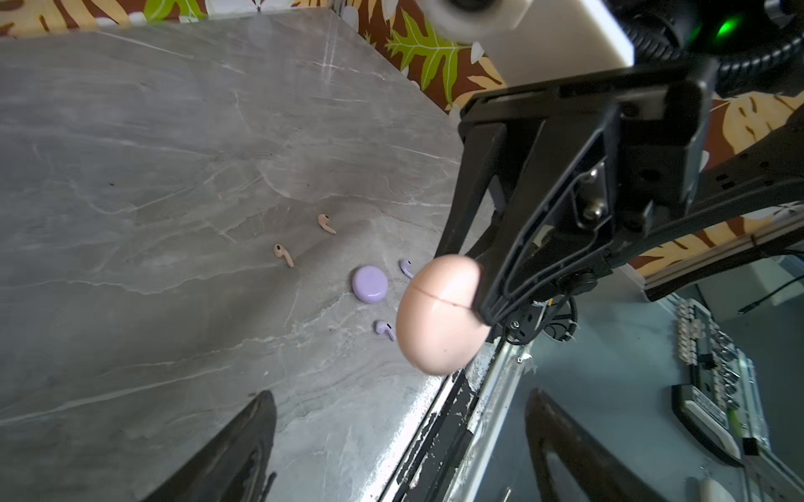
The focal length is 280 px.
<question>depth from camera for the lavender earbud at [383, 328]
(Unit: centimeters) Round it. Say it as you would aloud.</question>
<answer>Thirty-seven centimetres</answer>
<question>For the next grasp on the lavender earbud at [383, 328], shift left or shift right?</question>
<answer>Left</answer>
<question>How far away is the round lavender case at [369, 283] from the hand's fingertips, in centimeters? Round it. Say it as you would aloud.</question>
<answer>Twenty-eight centimetres</answer>
